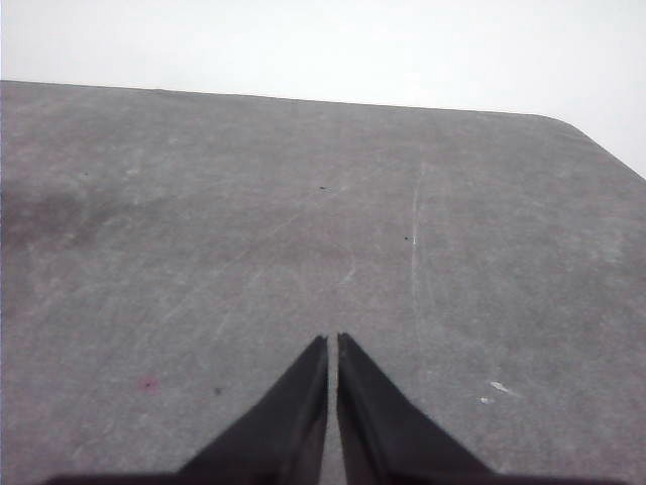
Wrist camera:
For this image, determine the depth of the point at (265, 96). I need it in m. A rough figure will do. The depth is 0.70 m.
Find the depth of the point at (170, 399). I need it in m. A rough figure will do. It's roughly 0.24 m from the lens.
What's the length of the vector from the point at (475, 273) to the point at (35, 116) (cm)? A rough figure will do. Straight line: 54 cm.
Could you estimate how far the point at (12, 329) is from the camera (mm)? About 270 mm from the camera.
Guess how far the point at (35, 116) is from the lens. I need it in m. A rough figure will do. About 0.56 m.
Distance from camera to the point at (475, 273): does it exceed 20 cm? Yes
